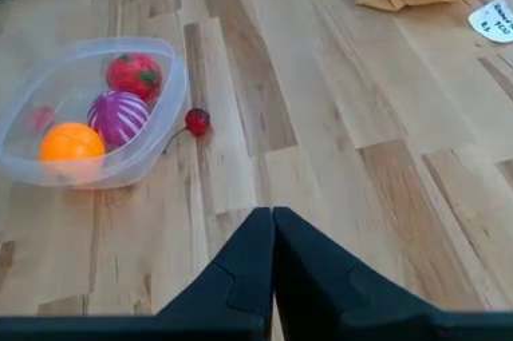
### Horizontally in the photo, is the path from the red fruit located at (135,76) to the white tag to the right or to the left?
right

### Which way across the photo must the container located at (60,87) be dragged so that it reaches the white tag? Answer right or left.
right

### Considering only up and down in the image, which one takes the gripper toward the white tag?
up

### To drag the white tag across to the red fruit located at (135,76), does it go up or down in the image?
down

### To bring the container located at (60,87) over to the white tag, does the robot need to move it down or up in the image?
up

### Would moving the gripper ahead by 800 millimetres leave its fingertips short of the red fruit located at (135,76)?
no

